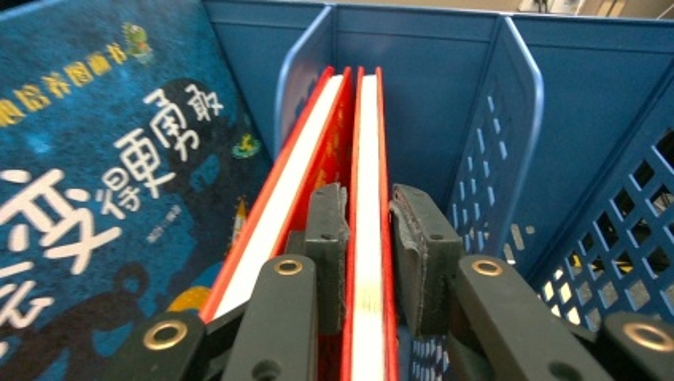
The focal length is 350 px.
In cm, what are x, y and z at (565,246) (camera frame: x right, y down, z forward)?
(15.5, 3.7, 23.0)

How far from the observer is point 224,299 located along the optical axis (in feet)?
0.23

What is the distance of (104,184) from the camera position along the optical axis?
130 mm

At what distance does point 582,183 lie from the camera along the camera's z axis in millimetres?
208

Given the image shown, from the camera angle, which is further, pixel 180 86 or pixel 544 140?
pixel 544 140

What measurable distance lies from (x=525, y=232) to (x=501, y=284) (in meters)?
0.21

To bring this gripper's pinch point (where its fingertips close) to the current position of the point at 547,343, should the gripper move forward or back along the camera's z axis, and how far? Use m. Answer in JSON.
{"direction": "back", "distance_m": 0.063}

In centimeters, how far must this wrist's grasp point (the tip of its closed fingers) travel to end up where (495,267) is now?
5.0

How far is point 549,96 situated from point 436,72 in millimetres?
59

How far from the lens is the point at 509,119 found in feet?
0.43

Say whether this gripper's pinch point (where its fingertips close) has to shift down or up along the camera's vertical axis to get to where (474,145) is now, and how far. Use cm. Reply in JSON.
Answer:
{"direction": "up", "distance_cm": 3.2}

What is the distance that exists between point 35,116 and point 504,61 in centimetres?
17.4

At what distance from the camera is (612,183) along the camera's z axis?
190 mm

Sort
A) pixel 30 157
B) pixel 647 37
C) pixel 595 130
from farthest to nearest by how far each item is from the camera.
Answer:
pixel 595 130, pixel 647 37, pixel 30 157

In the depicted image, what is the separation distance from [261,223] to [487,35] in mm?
147

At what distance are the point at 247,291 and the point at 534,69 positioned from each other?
110 millimetres

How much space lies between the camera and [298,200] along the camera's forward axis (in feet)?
0.29

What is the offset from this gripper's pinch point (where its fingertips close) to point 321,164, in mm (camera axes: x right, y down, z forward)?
(-13, -17, 0)

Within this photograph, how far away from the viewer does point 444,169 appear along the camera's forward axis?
0.22 metres

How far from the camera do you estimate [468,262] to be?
0.07 m

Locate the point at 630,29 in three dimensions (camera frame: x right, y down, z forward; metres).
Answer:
(0.131, -0.072, 0.152)

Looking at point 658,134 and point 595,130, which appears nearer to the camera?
point 658,134

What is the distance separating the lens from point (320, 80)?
16.4cm

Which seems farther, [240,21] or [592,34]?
[240,21]

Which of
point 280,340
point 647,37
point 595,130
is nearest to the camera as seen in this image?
point 280,340

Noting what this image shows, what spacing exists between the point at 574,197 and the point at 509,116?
12.6cm

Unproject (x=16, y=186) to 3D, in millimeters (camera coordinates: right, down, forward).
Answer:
(-98, -1, 105)
